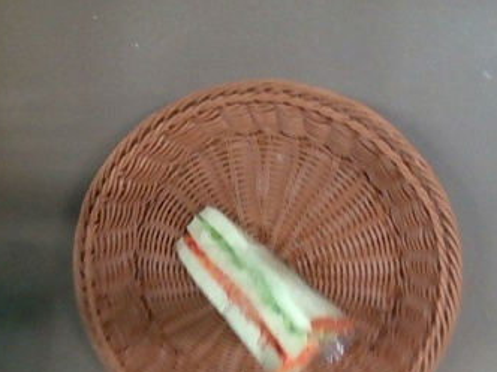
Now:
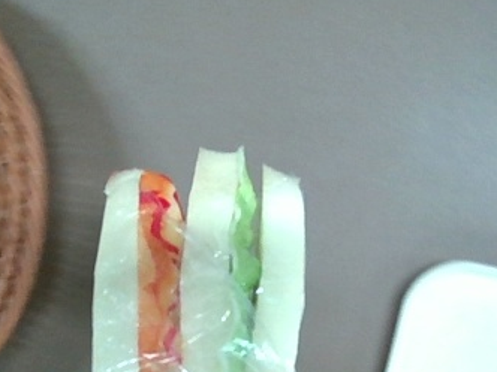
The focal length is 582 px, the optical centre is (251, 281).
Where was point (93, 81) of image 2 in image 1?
[448, 155]
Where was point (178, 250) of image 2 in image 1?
out of view
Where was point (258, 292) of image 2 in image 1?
out of view
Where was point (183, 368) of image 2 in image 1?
out of view
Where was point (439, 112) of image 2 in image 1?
out of view
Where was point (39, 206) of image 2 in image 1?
[460, 269]
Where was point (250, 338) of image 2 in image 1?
out of view
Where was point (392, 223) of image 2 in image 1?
out of view
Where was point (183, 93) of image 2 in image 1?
out of view
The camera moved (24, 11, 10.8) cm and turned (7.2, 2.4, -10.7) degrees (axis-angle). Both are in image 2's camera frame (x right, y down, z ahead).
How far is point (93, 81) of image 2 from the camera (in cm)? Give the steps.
In image 1: (448, 155)
Lens distortion: small
With the camera's turn undone = (448, 155) rotated by (-7.2, -2.4, 10.7) degrees = (431, 266)
Parallax in x = 431 - 93 = 338 px
Pixels from centre = 431 - 251 = 180 px
Depth = (focal length * move right - pixels from centre * move ahead) / parallax = (582 * 24 - 180 * 10.8) / 338 = (13968 - 1944) / 338 = 12024 / 338 = 35.6 cm
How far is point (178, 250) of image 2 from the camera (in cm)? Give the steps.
In image 1: out of view, so can't triangulate
Estimated depth: about 13.1 cm
